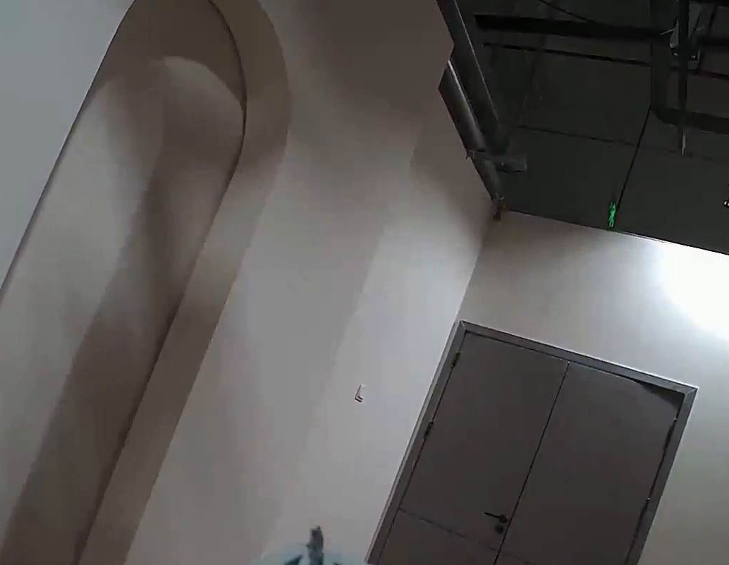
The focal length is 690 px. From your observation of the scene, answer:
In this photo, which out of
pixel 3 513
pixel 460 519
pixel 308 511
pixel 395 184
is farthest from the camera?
pixel 460 519

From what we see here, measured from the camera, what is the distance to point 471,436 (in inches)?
178.74

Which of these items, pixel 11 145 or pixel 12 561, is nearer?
pixel 11 145

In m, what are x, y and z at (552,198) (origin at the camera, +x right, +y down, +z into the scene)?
(1.434, -0.656, 5.310)

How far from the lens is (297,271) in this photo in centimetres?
258.9

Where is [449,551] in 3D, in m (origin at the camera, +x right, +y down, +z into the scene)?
(0.567, 1.724, 4.279)

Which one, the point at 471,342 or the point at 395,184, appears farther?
the point at 471,342

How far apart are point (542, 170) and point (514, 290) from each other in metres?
1.16

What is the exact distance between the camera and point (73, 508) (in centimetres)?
206.1

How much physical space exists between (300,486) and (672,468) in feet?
7.49

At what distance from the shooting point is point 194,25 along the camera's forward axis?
2.13 metres

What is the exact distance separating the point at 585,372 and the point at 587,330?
11.58 inches

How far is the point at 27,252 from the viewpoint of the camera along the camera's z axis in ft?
5.77

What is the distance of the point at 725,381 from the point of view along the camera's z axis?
412.4 cm

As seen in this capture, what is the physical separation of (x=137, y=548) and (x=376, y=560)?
2.67 metres

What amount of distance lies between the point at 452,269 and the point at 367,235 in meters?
1.78

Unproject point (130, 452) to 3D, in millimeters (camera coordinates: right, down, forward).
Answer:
(-776, 551, 2180)

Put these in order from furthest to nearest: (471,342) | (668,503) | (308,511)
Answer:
(471,342) > (668,503) > (308,511)

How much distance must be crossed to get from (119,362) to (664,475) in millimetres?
3340

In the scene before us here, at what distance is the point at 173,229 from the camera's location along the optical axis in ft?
7.32

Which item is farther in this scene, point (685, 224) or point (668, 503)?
point (685, 224)

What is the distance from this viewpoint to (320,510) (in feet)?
12.20

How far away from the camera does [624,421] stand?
423.3 cm
